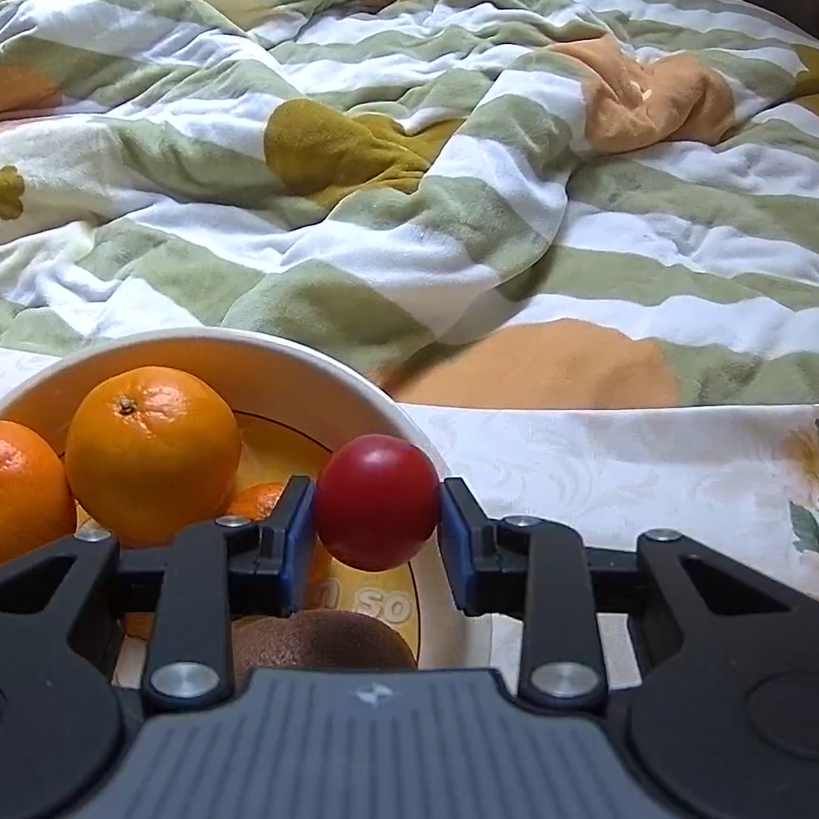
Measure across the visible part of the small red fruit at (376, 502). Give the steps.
True size ≈ 3.0 cm
Edge pixels: (376, 434), (376, 571)
Size in pixels = 571 − 434 = 137 px
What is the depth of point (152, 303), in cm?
49.4
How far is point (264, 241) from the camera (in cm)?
55.6
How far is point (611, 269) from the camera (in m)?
0.517
